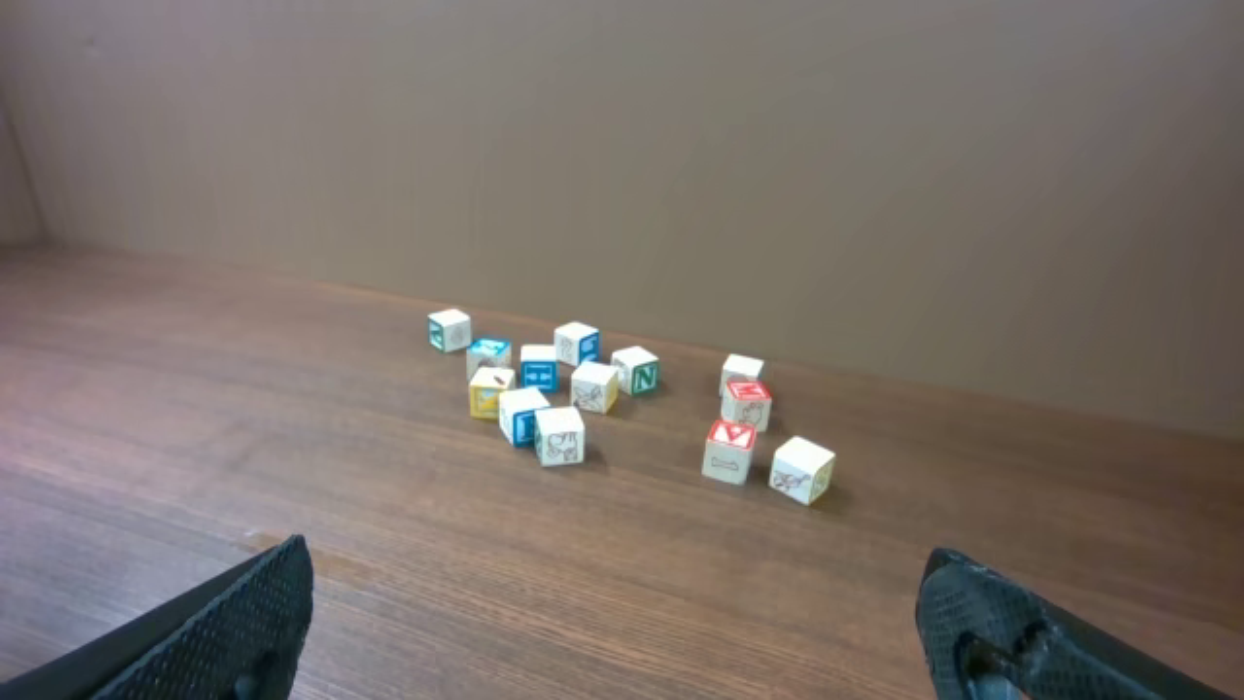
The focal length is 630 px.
Q: Would the blue-marked cube located at (525, 401) have to shift right in the image to move horizontally toward the cream cube located at (801, 473)?
A: no B: yes
A: B
Q: Mirror the photo across its vertical centre line. From the blue-marked cube located at (525, 401), which way is the cream cube located at (801, 473) now, right or left?
A: left B: right
A: A
